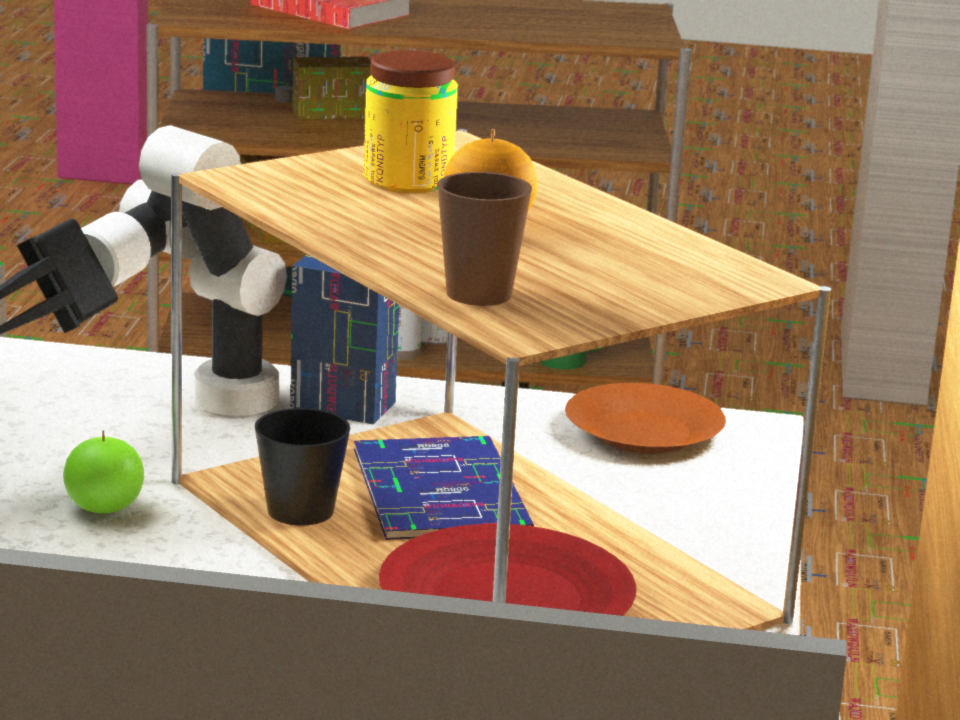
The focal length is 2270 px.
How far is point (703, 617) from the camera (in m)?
1.862
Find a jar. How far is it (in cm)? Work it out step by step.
Position in the image: (409, 120)
Endpoints: (408, 192), (412, 51)
Apparent span = √((412 - 408)² + (192 - 51)²) = 141 px
Actual span ≈ 12.1 cm
Distance from the camera = focal length × actual span / apparent span = 2270 × 12.1 / 141 = 194.8 cm
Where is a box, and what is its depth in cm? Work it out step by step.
Position in the image: (341, 344)
Endpoints: (291, 338), (397, 340)
Apparent span = √((397 - 291)² + (340 - 338)²) = 106 px
Actual span ≈ 10.4 cm
Distance from the camera = focal length × actual span / apparent span = 2270 × 10.4 / 106 = 222.7 cm
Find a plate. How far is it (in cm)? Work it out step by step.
Position in the image: (645, 416)
Endpoints: (569, 418), (725, 418)
Apparent span = 725 - 569 = 156 px
Actual span ≈ 15.4 cm
Distance from the camera = focal length × actual span / apparent span = 2270 × 15.4 / 156 = 224.1 cm
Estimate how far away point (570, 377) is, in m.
3.575
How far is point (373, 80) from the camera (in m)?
1.925
